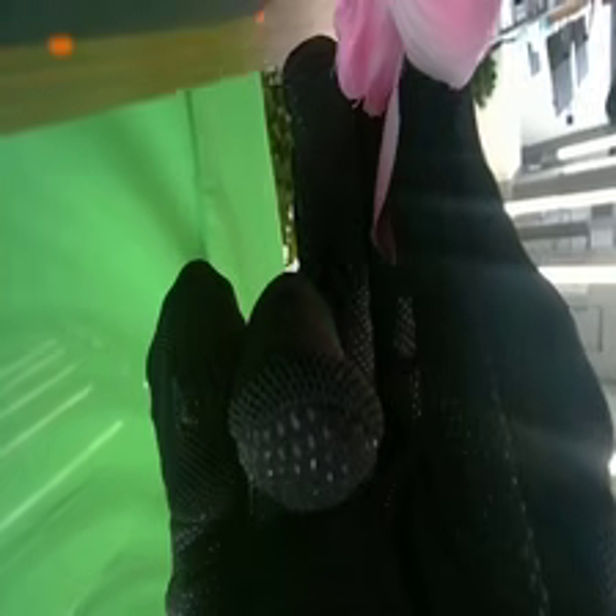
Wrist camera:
(1) Is the surface at (86,64) more remote from the camera than the surface at (182,251)? (yes/no)
Solution: No.
(2) Please report the distance between the lens and the surface at (81,92). A rough figure will do.
Solution: 257 mm.
(3) Report the depth value at the surface at (141,34). A rough figure will do.
Solution: 224 mm.
(4) Tell me the distance from the camera to the surface at (105,81). A rough figure will do.
Solution: 262 mm.
